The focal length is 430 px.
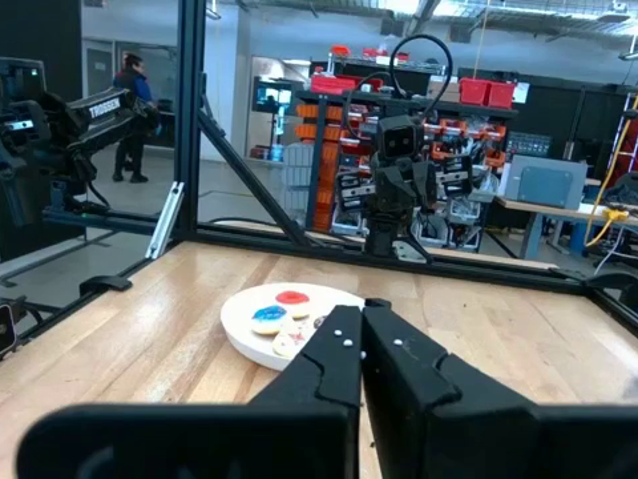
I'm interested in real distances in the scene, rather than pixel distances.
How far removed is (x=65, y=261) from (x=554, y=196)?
2.59 metres

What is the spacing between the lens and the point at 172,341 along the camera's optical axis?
0.46m

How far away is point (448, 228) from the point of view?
6.861 ft

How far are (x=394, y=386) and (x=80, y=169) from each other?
30.50 inches

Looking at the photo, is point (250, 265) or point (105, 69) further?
point (105, 69)

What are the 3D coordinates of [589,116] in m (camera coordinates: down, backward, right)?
(-0.944, -3.288, 2.075)

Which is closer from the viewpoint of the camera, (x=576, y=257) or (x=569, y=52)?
(x=576, y=257)

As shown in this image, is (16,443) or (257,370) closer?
(16,443)

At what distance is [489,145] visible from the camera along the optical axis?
2019mm

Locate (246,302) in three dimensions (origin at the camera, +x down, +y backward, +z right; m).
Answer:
(0.077, -0.521, -0.088)

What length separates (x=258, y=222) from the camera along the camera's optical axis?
0.88 metres

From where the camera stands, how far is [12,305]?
1.317 feet

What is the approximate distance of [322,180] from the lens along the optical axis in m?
2.29

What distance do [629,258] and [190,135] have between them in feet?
11.63

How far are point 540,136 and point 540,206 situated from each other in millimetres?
1678

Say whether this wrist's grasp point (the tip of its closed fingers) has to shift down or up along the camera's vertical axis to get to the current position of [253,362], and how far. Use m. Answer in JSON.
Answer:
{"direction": "down", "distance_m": 0.105}

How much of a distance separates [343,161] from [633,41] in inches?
118.33

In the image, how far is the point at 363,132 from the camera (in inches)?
80.56

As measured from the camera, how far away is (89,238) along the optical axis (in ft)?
9.19

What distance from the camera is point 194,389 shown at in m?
0.38

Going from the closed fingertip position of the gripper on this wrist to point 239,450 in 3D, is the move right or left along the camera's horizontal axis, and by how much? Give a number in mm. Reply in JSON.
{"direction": "left", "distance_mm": 17}

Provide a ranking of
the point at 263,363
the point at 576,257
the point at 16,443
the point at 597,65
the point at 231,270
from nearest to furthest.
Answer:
the point at 16,443 → the point at 263,363 → the point at 231,270 → the point at 576,257 → the point at 597,65

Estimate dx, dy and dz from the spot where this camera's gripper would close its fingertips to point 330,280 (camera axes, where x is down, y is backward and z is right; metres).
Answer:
(0.045, -0.564, 0.007)

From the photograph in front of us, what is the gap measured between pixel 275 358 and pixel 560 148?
3.61 m

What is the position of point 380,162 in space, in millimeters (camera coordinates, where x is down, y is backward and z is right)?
(-106, -600, 86)

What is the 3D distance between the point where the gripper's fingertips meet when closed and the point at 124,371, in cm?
35.7

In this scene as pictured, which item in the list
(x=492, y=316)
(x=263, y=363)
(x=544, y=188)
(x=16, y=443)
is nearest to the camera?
(x=16, y=443)
